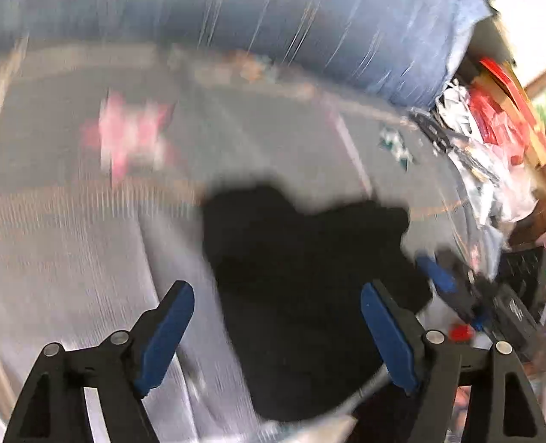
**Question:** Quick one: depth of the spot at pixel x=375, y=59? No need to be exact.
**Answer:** 43 cm

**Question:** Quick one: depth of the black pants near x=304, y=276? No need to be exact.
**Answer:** 22 cm

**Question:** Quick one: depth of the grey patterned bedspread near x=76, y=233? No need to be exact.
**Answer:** 15 cm

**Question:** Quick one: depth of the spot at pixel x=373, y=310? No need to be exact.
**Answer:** 10 cm

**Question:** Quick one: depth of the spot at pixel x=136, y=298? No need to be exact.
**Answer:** 15 cm

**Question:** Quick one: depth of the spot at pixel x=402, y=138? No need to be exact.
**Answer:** 43 cm

